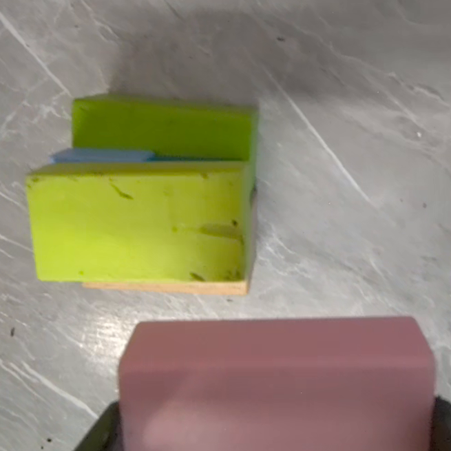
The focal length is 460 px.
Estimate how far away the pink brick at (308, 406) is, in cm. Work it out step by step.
True span ≈ 5.9 cm
Opposite edges: (121, 411), (432, 404)
Span in pixels = √((432 − 121)² + (411 − 404)²) = 311 px
Distance = focal length × true span ÷ span in pixels = 460 × 5.9 ÷ 311 = 8.7 cm
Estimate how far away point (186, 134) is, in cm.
15.3
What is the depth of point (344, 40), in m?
0.176
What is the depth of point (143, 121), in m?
0.153
